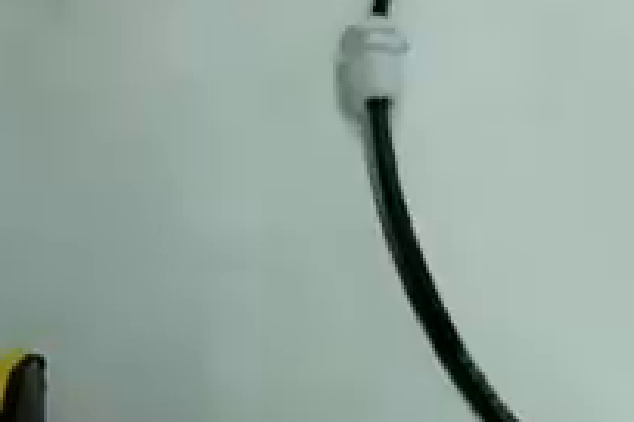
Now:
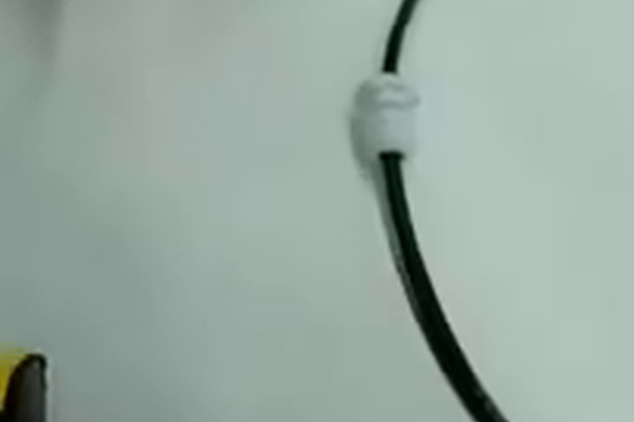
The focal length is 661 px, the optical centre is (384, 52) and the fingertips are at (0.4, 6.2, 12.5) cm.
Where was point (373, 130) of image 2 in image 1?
[360, 75]
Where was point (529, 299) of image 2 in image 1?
[521, 257]
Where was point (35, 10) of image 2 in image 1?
out of view
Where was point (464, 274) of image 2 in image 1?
[452, 229]
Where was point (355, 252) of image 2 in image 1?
[342, 204]
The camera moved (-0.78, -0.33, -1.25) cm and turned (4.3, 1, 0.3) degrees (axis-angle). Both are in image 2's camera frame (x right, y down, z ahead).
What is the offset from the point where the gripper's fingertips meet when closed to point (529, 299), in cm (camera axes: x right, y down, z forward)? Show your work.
Match in image 1: (521, 257)
Lens distortion: too large to triangulate
Depth by eye ≈ 20.5 cm
Right of the camera ≈ 4.8 cm
Down from the camera ≈ 8.2 cm
From the fingertips = (right, down, depth) − fingertips = (4.8, 8.2, 20.5) − (0.4, 6.2, 12.5) = (4.4, 2.0, 8.0) cm
Is that point where the fingertips would close? no
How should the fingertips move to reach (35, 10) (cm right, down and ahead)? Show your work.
Match in image 1: out of view, so can't triangulate
Depth by eye ≈ 30.0 cm
Right of the camera ≈ -17.6 cm
Down from the camera ≈ -2.1 cm
From the fingertips = (right, down, depth) − fingertips = (-17.6, -2.1, 30.0) − (0.4, 6.2, 12.5) = (-18.0, -8.3, 17.5) cm
Is that point where the fingertips would close? no
